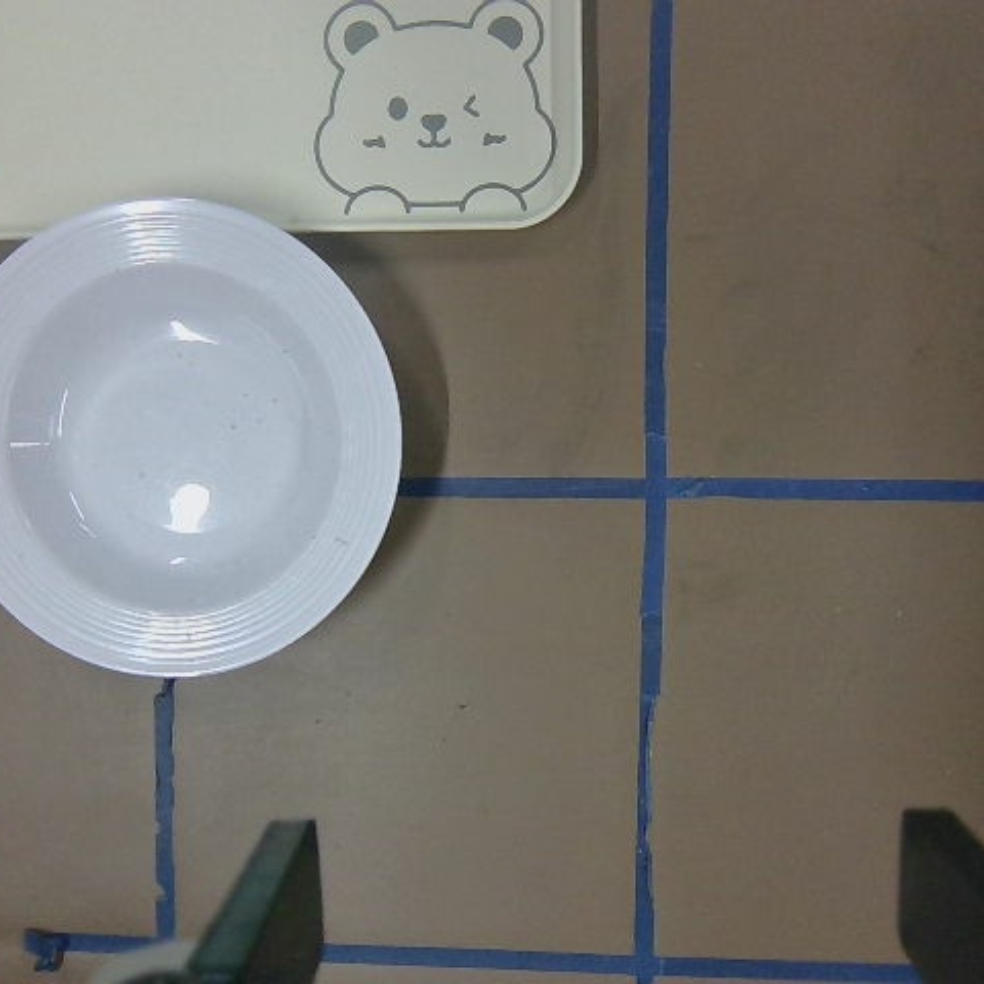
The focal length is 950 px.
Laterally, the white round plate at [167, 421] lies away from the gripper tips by 0.193 m to the left.
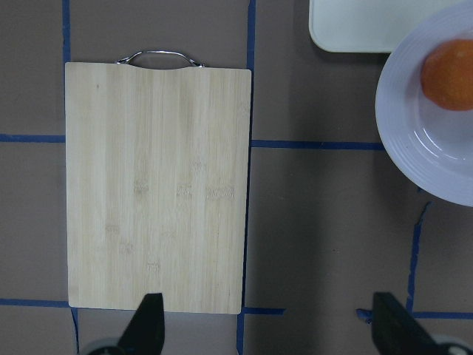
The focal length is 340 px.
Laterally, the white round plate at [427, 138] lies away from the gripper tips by 0.222 m to the right.
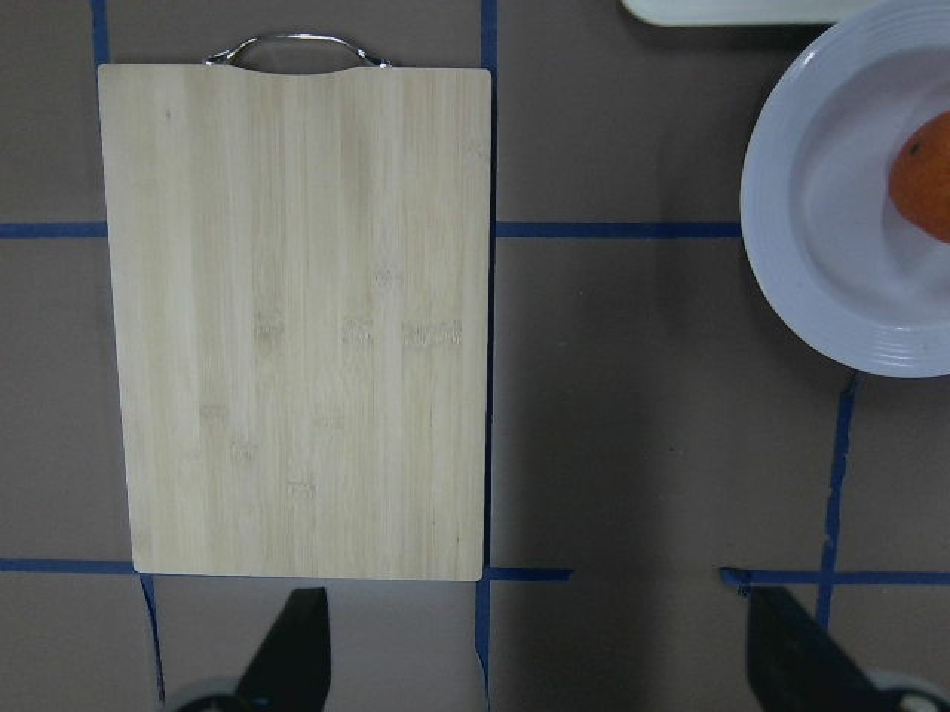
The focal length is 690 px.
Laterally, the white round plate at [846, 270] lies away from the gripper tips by 0.218 m to the right.
